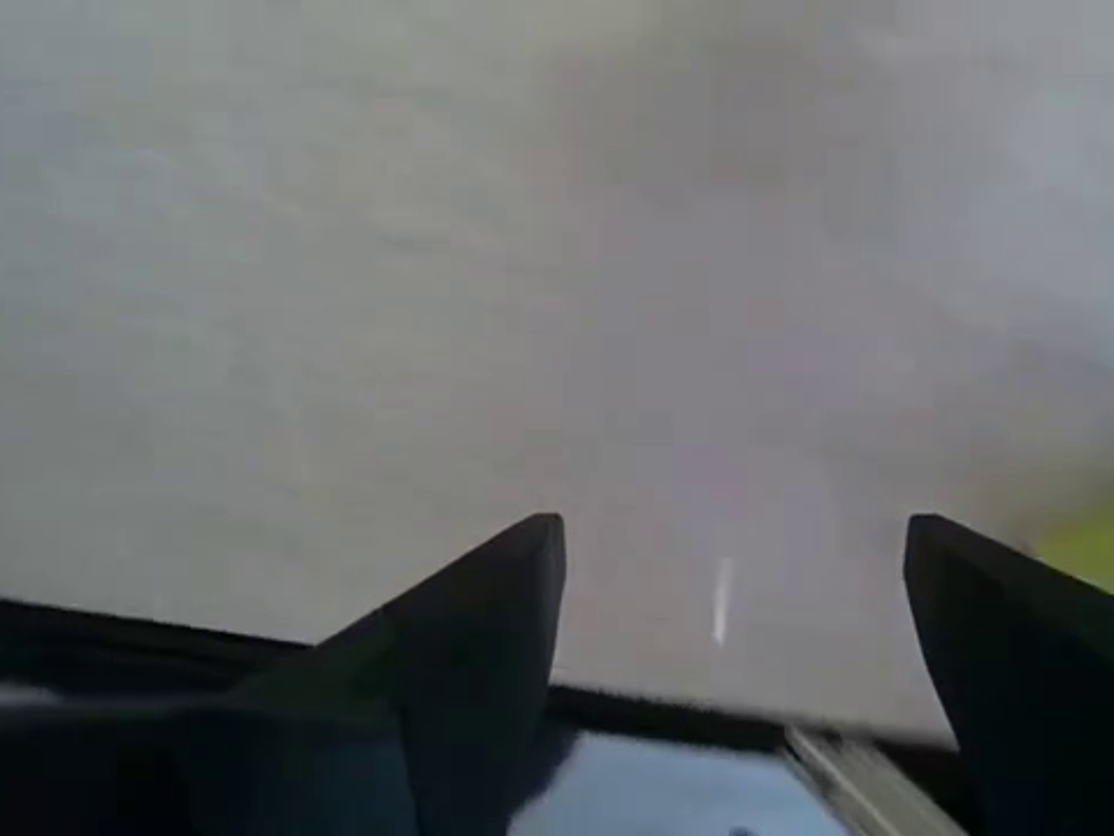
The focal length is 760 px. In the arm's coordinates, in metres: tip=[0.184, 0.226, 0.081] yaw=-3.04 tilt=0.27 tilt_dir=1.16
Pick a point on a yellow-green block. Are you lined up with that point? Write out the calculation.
Yellow-green block: pixel (1108, 546)
Going straight down, the gripper lands at: (765, 302)
Offset right in the picture ≈ 0.091 m
Offset up in the picture ≈ -0.056 m
Picture right, in the arm's axes = (cos(yaw), sin(yaw)) = (cos(-3.04), sin(-3.04)) = (-0.995, -0.101)
Picture up, in the arm's axes = (-sin(yaw), cos(yaw)) = (0.101, -0.995)
Move = offset right × picture right + offset up × picture up = 0.091 × (-0.995, -0.101) + (-0.056) × (0.101, -0.995) = (-0.096, 0.047) m
Goal = tip + move = (0.184, 0.226) + (-0.096, 0.047) = (0.088, 0.273) m
Length of the move = √((-0.096)² + 0.047²) = 0.107 m
Lined up (within 0.02 m)? 0.107 ≥ 0.02, so no
